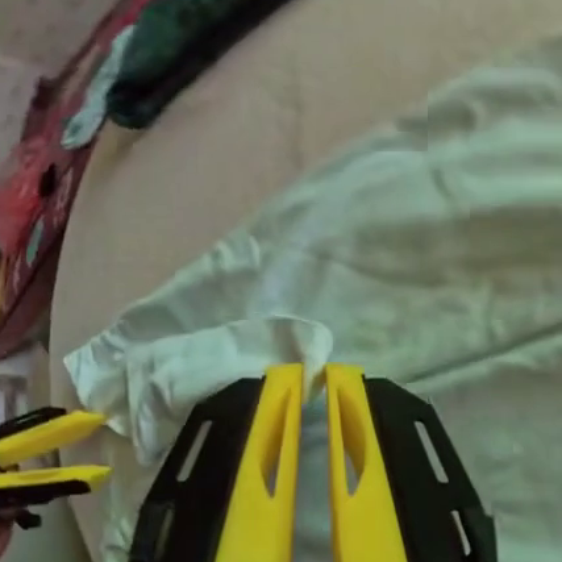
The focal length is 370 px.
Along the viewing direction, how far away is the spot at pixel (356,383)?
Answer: Close to 10.3 centimetres.
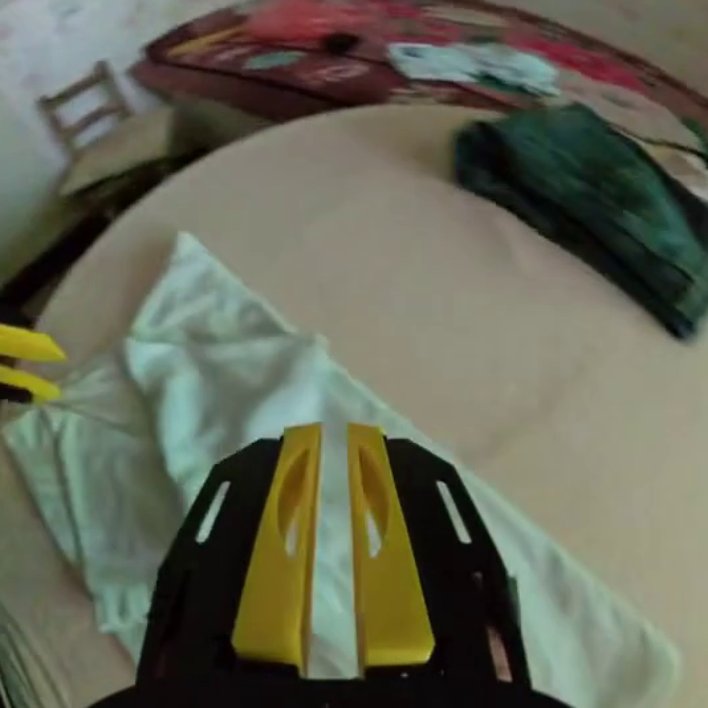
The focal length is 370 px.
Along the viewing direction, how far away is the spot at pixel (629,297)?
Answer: Close to 26.8 centimetres.
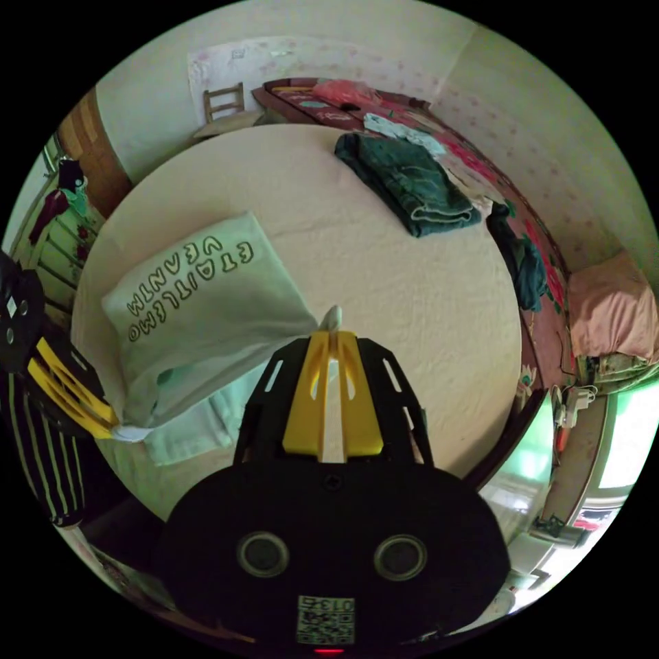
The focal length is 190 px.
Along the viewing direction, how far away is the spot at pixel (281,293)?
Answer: Close to 20.7 centimetres.
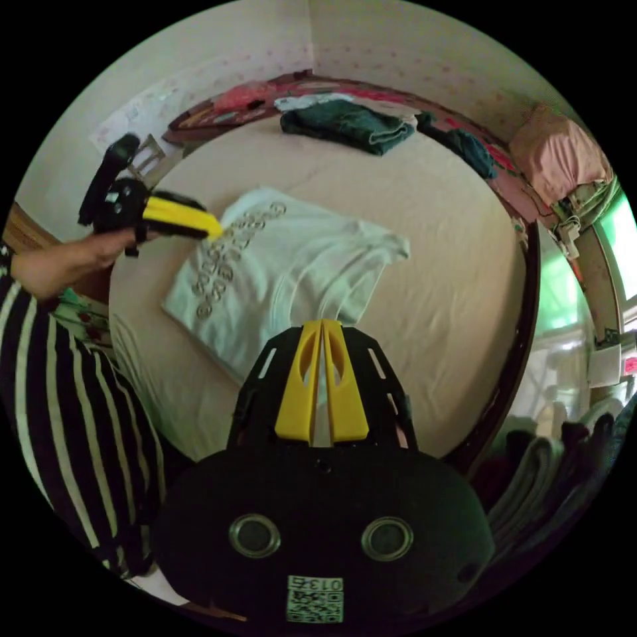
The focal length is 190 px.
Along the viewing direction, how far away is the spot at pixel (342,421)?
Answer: Close to 6.2 centimetres.
